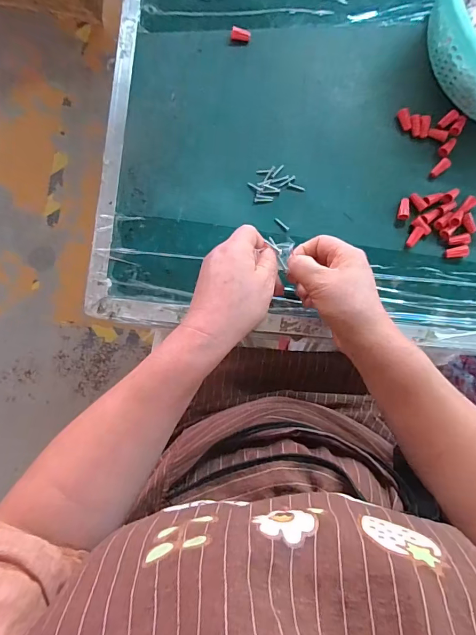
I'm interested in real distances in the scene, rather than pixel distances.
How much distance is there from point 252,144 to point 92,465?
14.75 inches

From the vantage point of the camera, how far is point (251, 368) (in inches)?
19.29

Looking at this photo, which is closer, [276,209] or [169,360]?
[169,360]

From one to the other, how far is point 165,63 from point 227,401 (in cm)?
41.1

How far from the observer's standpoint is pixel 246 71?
0.474 m

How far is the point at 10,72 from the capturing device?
1.255m

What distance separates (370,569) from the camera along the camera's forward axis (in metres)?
0.178

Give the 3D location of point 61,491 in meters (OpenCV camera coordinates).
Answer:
(-0.124, 0.122, 0.277)

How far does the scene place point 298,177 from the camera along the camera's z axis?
17.86 inches

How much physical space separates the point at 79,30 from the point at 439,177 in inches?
53.62

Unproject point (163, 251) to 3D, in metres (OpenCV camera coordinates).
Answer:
(-0.084, -0.075, 0.442)

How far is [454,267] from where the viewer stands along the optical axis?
1.472ft

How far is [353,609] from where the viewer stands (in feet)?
0.555

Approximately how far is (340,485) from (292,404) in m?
0.104

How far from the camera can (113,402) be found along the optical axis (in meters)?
0.301

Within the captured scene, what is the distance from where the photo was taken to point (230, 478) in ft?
1.006

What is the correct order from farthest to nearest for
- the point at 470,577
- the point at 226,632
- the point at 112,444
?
the point at 112,444, the point at 470,577, the point at 226,632

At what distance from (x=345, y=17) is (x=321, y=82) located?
89 millimetres

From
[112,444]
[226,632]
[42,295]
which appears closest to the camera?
[226,632]

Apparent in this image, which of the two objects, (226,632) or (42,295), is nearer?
(226,632)

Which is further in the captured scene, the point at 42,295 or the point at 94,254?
the point at 42,295

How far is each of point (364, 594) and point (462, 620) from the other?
3.9cm

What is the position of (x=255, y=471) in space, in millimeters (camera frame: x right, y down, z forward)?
(13, 118, 301)
